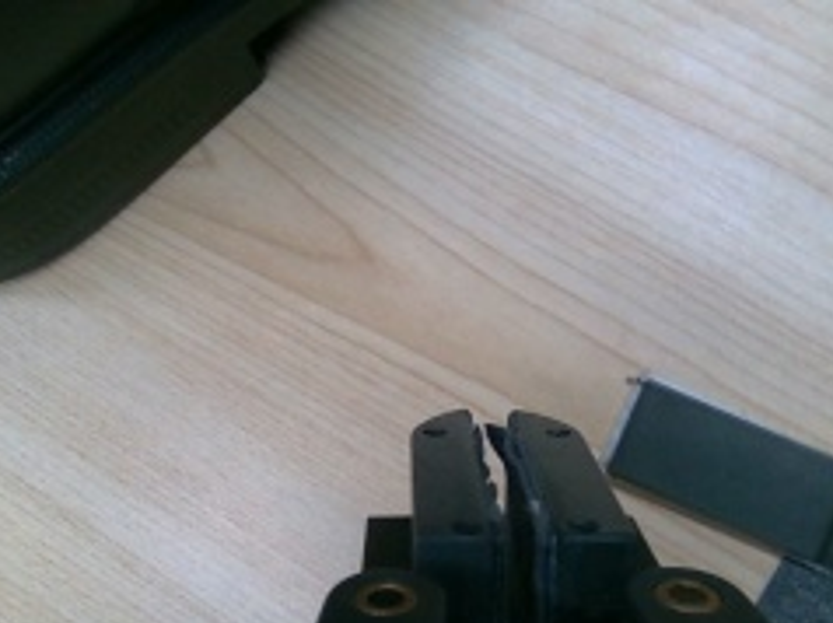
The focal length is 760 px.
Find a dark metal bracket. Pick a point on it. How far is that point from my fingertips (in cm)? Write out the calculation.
Where the fingertips would meet: at (486, 464), depth ≈ 11.2 cm
Dark metal bracket: at (754, 474), depth ≈ 14.6 cm
Ahead = object depth − fingertip depth = 14.6 − 11.2 = 3.4 cm
Right of the fingertips ≈ 5.4 cm
Down from the fingertips ≈ 0.4 cm
Total distance = √(ahead² + right² + down²) = √(3.4² + 5.4² + 0.4²) = 6.4 cm
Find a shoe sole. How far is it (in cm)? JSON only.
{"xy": [1, 194], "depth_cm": 13.2}
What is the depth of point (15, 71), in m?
0.115
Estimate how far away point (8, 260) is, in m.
0.151
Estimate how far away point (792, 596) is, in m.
0.770
